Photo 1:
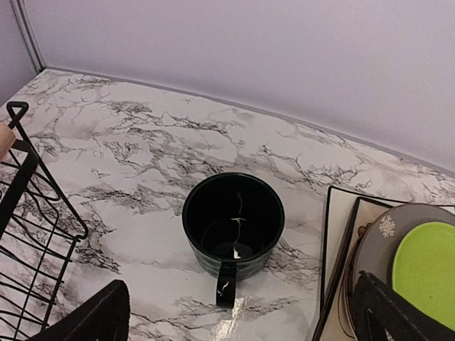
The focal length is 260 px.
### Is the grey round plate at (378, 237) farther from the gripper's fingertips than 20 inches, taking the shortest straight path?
Nope.

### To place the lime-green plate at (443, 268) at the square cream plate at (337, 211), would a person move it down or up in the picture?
Up.

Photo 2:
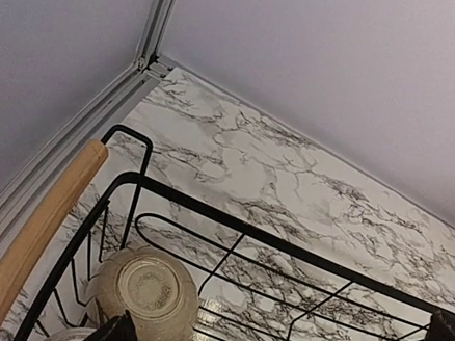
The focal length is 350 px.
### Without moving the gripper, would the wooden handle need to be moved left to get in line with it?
Nope.

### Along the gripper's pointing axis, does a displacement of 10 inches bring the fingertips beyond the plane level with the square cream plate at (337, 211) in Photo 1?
Yep.

